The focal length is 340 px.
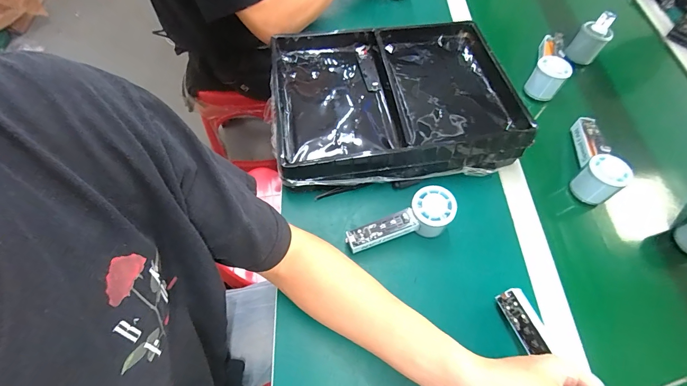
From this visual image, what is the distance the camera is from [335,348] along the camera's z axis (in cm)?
42.0

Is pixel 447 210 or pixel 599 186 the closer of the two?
pixel 447 210

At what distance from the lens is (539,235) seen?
19.66 inches

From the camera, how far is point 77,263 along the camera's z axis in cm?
20.6

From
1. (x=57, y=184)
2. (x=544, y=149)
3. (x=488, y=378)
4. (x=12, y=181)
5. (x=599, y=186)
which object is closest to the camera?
(x=12, y=181)

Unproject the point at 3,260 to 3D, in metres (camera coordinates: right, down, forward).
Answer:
(-0.166, 0.033, 0.164)

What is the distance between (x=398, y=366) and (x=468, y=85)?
0.458 meters

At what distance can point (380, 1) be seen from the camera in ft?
2.470

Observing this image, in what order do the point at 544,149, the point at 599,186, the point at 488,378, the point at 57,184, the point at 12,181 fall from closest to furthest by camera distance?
the point at 12,181 < the point at 57,184 < the point at 488,378 < the point at 599,186 < the point at 544,149

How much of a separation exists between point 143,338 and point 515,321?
401mm

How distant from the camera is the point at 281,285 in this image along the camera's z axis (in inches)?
15.30

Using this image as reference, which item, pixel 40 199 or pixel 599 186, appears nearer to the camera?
pixel 40 199

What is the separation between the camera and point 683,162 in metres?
0.647

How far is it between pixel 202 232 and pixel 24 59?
0.167m

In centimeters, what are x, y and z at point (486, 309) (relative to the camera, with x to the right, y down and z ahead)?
(18.6, 15.1, 43.9)

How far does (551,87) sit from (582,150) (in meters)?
0.131

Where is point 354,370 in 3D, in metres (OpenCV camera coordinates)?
(0.013, 0.216, 0.408)

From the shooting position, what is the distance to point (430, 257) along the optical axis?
1.571ft

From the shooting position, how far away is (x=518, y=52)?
1540 millimetres

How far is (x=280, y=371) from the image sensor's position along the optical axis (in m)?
0.409

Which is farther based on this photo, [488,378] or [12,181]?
[488,378]

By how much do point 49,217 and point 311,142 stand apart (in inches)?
13.70

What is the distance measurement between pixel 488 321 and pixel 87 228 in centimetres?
43.3
